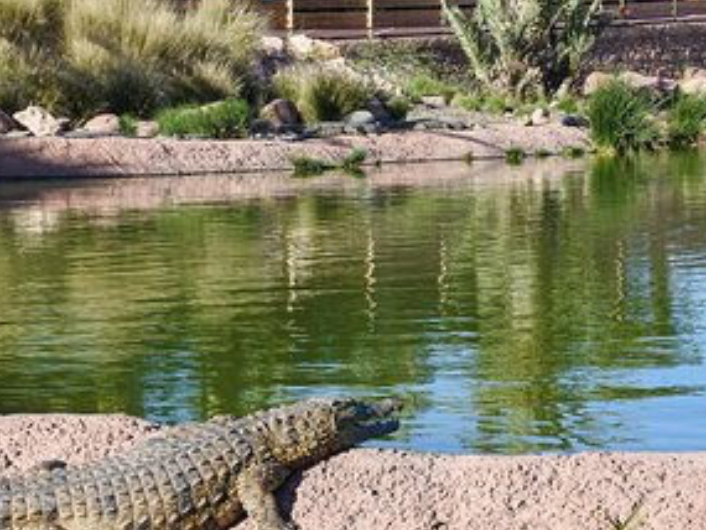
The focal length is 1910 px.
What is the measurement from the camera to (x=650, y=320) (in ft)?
35.6

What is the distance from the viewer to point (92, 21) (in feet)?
91.8

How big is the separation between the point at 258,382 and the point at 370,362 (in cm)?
72

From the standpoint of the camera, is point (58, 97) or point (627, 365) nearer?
point (627, 365)

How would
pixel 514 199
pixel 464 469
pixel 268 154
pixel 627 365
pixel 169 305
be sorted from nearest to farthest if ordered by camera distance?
pixel 464 469, pixel 627 365, pixel 169 305, pixel 514 199, pixel 268 154

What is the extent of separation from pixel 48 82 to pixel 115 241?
10.7m

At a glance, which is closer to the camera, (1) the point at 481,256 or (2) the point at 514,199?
(1) the point at 481,256

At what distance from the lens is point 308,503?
6444mm

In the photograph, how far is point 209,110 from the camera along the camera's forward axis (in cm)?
2450

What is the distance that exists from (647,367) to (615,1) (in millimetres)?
32565

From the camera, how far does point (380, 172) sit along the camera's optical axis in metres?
23.3

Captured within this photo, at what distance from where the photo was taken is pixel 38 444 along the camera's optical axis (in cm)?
720

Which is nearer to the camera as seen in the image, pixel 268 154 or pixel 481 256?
pixel 481 256

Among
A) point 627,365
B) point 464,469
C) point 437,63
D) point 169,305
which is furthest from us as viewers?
point 437,63

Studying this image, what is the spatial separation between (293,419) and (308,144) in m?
17.5

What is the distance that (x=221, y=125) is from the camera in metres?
24.4

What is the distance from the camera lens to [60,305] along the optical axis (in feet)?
38.1

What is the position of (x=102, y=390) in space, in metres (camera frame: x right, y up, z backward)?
(-1.17, -0.58, -8.94)

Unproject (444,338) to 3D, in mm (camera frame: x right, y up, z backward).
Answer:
(495, -393, -10308)

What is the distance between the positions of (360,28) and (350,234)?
2119 centimetres

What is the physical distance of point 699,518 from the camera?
5883 millimetres

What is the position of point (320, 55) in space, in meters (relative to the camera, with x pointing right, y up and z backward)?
(-0.55, 3.61, -32.83)

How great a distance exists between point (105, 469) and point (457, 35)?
90.2ft
